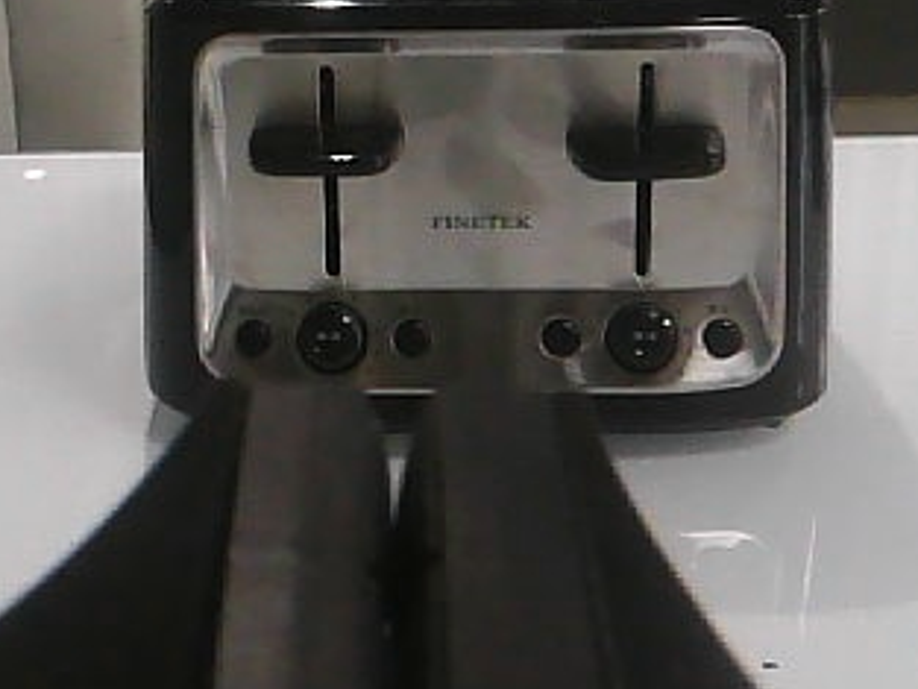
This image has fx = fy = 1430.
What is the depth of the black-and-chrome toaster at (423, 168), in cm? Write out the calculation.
Physical size ≈ 24.8 cm
Edges: (148, 168), (828, 168)
Size in pixels = 828 - 148 = 680 px
Distance from the camera = focal length · physical size / size in pixels = 1430 · 24.8 / 680 = 52.2 cm
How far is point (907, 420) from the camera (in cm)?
57.3
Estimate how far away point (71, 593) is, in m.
0.085
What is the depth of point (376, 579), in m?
0.093
